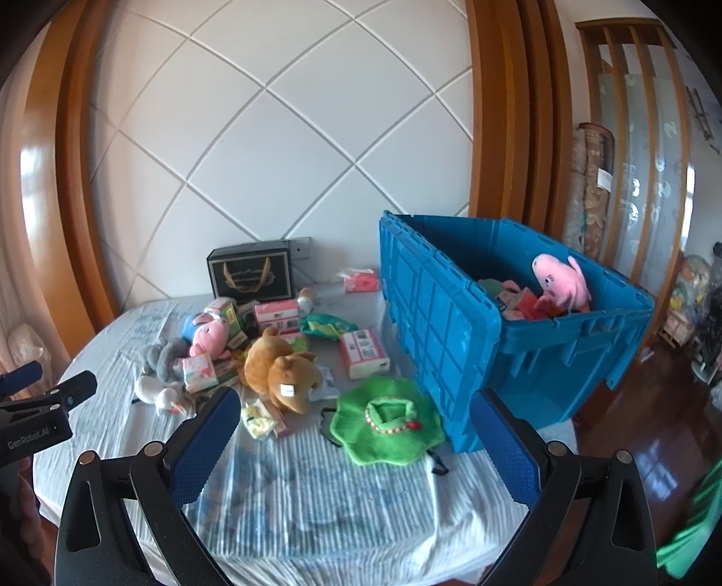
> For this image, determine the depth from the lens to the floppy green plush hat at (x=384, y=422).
17.9 inches
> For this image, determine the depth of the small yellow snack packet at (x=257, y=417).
18.1 inches
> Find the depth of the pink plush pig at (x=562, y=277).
14.3 inches
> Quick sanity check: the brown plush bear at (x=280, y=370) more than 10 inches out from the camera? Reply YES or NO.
YES
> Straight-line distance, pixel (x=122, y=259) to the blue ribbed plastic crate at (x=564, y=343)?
52.5 inches
